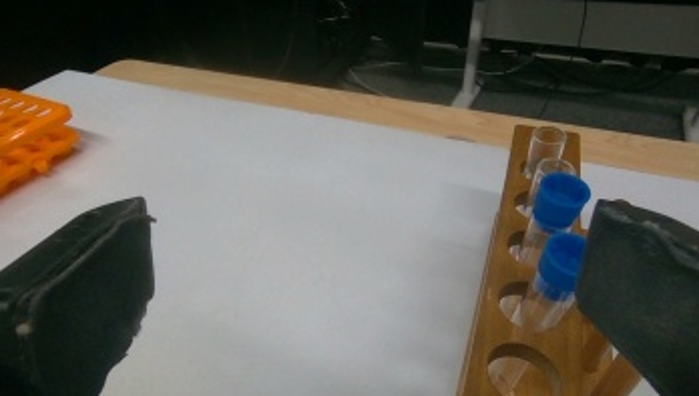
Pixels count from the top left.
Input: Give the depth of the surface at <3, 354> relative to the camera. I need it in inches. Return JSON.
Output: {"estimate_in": 2.1}
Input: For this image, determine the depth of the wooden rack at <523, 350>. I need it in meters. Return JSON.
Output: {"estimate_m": 0.157}
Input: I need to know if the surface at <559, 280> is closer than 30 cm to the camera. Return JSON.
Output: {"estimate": true}
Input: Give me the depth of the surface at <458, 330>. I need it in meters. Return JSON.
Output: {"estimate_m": 0.259}
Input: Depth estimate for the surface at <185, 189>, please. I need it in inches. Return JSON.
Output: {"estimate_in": 14.5}
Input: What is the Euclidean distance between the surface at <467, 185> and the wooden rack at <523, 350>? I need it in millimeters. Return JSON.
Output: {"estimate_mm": 217}
